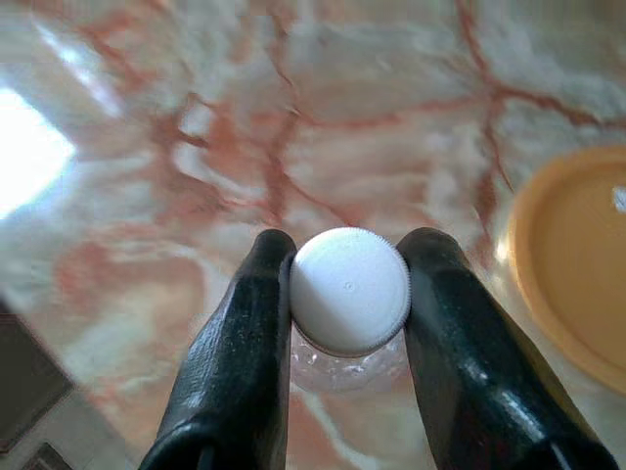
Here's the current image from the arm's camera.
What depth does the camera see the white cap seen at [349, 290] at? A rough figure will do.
8 cm.
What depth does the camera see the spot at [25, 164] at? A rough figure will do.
29 cm.
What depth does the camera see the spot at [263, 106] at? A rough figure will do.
30 cm.
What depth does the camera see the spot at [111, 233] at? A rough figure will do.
27 cm.
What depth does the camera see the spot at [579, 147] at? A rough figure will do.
28 cm.
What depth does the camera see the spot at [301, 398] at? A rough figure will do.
22 cm.
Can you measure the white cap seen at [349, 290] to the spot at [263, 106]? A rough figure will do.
My estimate is 25 cm.
